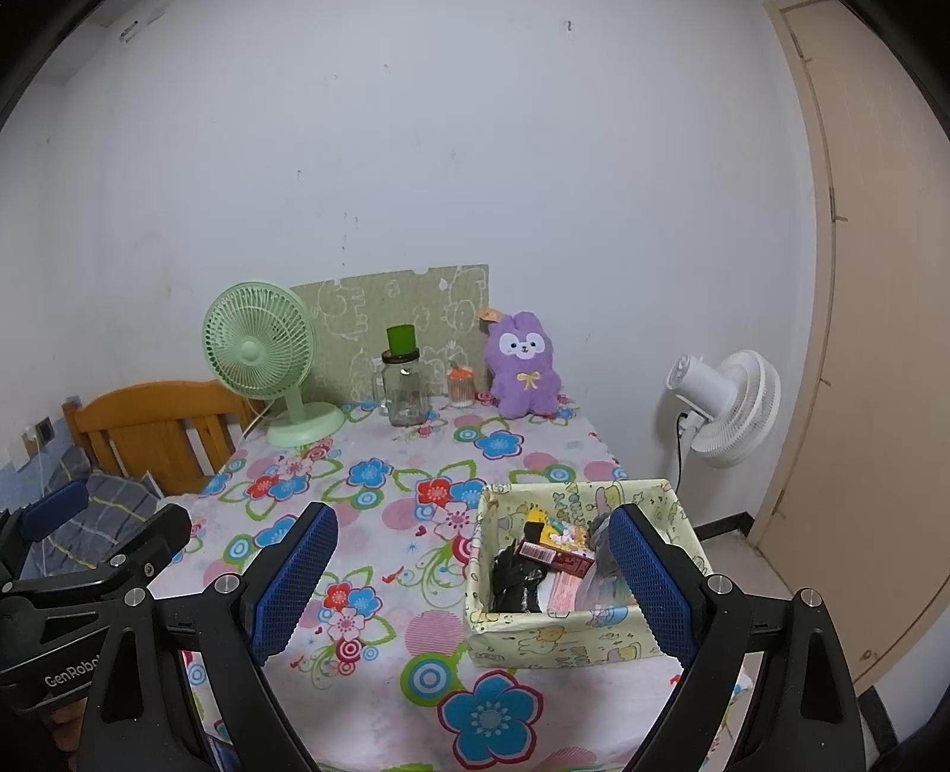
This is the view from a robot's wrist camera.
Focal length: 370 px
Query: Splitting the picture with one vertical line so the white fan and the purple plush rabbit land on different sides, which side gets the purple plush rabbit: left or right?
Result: left
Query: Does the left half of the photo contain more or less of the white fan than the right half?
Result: less
